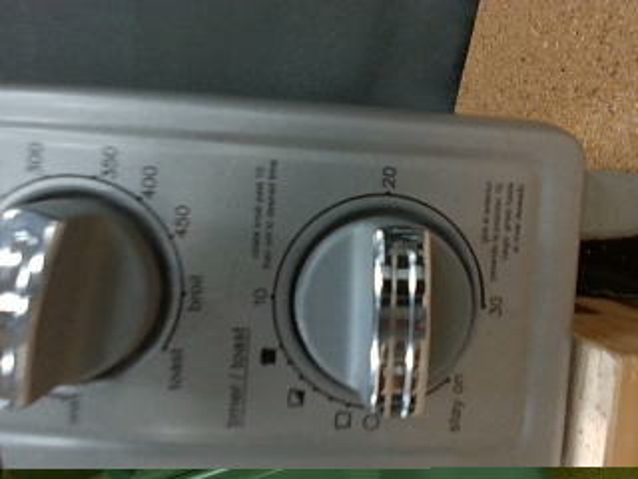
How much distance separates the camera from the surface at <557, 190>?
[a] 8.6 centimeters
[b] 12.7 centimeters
b
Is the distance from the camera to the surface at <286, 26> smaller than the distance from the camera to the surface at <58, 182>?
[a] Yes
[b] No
b
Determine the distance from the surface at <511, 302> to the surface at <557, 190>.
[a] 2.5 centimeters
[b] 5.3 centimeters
a
